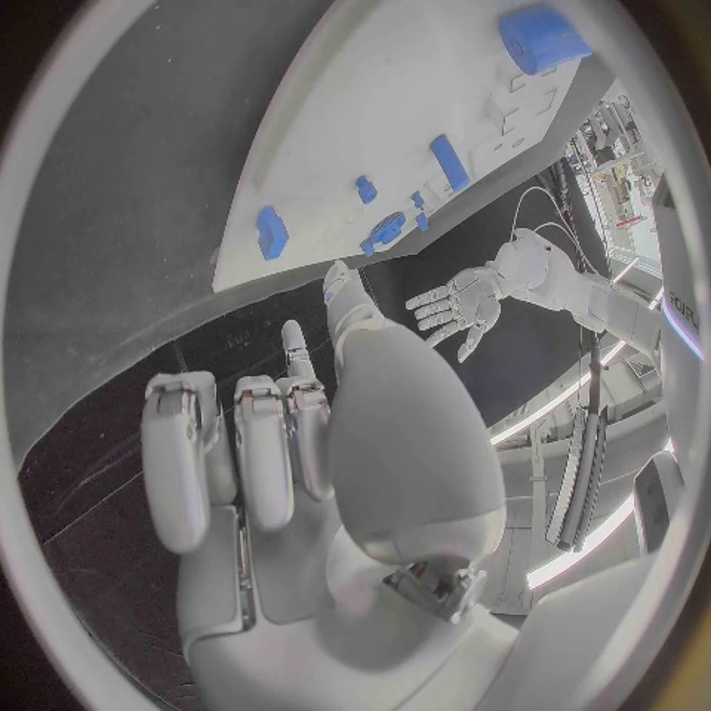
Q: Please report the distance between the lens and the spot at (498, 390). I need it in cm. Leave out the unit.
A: 104.8
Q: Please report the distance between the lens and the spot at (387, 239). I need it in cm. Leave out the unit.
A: 29.2
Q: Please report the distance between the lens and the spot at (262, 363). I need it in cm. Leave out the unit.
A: 73.9
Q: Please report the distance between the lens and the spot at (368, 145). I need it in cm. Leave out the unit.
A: 9.9
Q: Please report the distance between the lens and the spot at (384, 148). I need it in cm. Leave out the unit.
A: 10.8
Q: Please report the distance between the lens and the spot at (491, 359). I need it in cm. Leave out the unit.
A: 101.5
